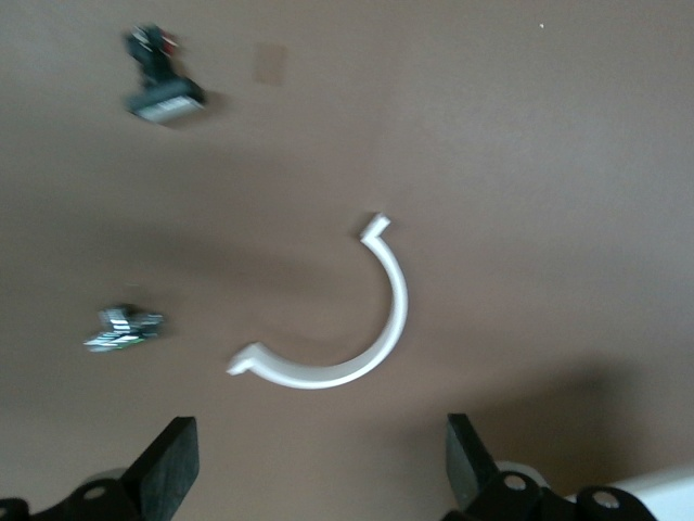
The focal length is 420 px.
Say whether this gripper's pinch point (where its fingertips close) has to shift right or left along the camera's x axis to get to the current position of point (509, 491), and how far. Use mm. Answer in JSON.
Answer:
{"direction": "right", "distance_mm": 49}

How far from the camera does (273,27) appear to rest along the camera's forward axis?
12.49 inches

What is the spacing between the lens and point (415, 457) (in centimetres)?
43.3

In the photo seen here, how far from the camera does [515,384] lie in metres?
0.412

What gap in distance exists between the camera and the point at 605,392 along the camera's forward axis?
418 millimetres

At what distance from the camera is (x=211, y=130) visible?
33.7 centimetres

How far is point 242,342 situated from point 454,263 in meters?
0.207

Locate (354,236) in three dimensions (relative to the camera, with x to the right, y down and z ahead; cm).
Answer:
(0.3, -2.5, 36.5)

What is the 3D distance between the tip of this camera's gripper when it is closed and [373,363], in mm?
215

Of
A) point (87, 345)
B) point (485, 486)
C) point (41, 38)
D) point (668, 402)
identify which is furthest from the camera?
point (668, 402)

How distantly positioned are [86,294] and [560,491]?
51.8 cm

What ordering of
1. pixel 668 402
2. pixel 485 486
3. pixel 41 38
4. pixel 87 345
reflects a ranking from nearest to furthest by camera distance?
pixel 485 486 → pixel 41 38 → pixel 87 345 → pixel 668 402

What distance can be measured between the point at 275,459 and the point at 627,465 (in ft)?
1.220

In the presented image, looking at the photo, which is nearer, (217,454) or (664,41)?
(664,41)

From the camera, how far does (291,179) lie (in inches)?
13.77

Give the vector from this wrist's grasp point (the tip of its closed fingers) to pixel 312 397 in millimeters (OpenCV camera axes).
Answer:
(-26, 67, 245)

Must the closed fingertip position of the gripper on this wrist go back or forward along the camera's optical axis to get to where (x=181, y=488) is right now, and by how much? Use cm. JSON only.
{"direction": "back", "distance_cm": 2.8}

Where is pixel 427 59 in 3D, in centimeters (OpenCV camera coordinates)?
(6.0, -16.1, 32.7)

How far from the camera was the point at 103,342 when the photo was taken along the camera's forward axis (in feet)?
1.224

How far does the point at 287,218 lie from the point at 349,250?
60 millimetres

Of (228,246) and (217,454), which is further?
(217,454)

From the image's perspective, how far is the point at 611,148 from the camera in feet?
1.149

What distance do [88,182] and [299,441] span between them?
306 mm

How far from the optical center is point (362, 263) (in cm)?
37.2

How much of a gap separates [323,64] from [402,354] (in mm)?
261

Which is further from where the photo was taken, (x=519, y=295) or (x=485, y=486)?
(x=519, y=295)

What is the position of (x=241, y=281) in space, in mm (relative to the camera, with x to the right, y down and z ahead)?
(-97, 15, 373)
